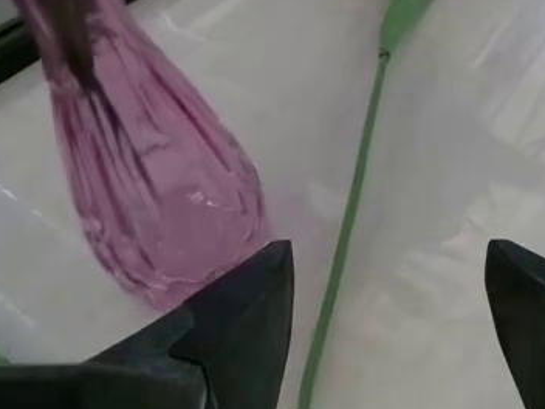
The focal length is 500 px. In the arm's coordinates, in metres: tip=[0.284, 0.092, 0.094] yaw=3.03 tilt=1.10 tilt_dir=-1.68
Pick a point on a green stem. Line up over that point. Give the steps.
Green stem: at (316, 349)
Going straight down, the gripper lands at: (372, 407)
Error right in the picture ≈ -0.020 m
Error up in the picture ≈ 0.021 m
Picture right, in the arm's axes = (cos(yaw), sin(yaw)) = (cos(3.03), sin(3.03)) = (-0.994, 0.111)
Picture up, in the arm's axes = (-sin(yaw), cos(yaw)) = (-0.111, -0.994)
Move = error right · picture right + error up · picture up = -0.020 · (-0.994, 0.111) + 0.021 · (-0.111, -0.994) = (0.018, -0.023) m
New position = tip + move = (0.284, 0.092) + (0.018, -0.023) = (0.302, 0.069) m
Length of the move = √(0.018² + (-0.023)²) = 0.029 m
Lined up already (within 0.02 m)? 0.029 ≥ 0.02, so no
